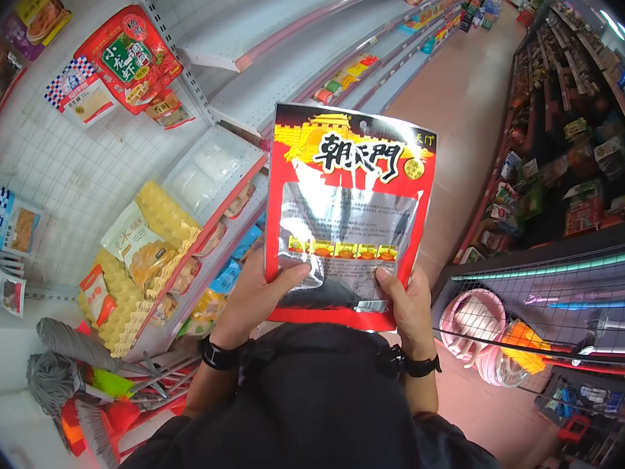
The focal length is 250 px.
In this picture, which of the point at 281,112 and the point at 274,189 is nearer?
the point at 281,112

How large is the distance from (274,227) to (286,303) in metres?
0.10

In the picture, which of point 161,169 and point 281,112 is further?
point 161,169

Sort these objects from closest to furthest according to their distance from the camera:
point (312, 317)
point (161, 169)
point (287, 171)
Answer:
point (287, 171), point (312, 317), point (161, 169)

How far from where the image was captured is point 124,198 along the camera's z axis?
28.14 inches

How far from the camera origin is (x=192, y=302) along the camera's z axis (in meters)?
0.96

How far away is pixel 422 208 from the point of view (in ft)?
0.89

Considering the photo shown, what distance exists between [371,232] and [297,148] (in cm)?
12.2

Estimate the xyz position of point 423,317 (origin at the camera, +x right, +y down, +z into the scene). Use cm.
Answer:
(13.7, 10.2, 27.0)

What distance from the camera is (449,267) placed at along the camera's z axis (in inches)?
50.64

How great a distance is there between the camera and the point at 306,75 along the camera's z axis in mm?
725

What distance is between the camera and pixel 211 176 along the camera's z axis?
757mm

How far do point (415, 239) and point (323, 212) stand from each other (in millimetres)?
118

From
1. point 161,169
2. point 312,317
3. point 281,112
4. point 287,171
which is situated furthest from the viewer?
point 161,169

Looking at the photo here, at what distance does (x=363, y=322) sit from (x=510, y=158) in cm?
170.9

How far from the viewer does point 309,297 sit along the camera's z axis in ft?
0.93

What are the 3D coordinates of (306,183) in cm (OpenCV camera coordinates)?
(-0.7, -5.4, 25.8)

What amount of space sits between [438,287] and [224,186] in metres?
1.23

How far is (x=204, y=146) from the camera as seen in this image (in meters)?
0.79

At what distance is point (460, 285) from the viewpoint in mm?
1045

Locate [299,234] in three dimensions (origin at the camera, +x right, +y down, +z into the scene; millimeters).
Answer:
(-15, 0, 268)

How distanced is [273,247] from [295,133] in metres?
0.13

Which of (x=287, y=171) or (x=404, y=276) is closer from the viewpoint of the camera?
(x=287, y=171)
